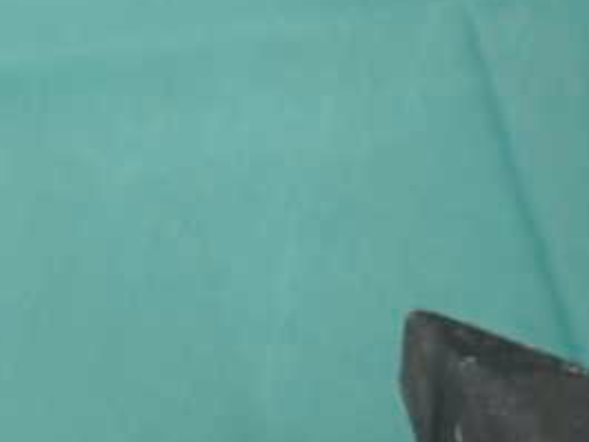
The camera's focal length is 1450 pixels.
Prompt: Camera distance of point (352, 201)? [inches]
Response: 12.9 in from the camera.

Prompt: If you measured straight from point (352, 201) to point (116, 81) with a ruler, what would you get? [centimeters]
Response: Close to 6.6 cm.

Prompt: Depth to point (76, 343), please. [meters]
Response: I'd say 0.306 m.

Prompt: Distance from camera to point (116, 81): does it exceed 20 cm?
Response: yep

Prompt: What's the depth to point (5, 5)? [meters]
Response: It's roughly 0.361 m from the lens.

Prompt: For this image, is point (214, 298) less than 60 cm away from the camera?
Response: yep

